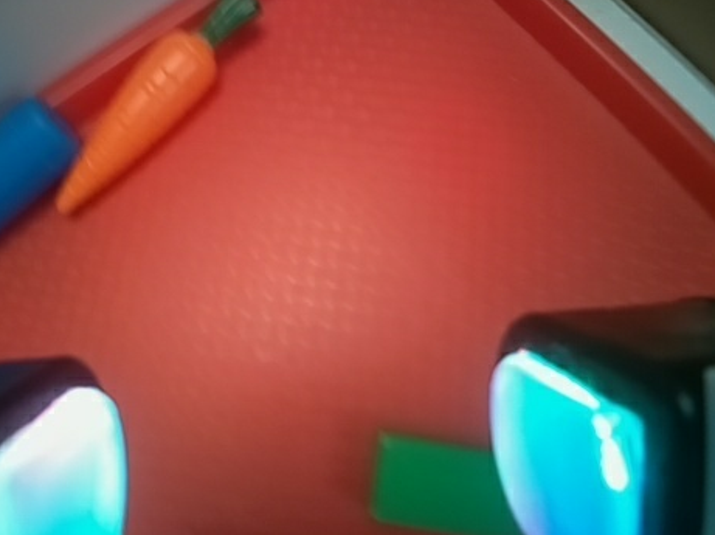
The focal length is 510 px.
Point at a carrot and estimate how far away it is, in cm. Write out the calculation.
Position in the image: (172, 78)
Edges: (130, 76), (176, 122)
Apparent span = √((176 − 130)² + (122 − 76)²) = 65 px
Physical span ≈ 3.0 cm
Depth = focal length × physical span / apparent span = 510 × 3.0 / 65 = 23.5 cm
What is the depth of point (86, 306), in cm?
22.2
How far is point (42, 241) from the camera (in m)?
0.231
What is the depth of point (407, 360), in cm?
21.4
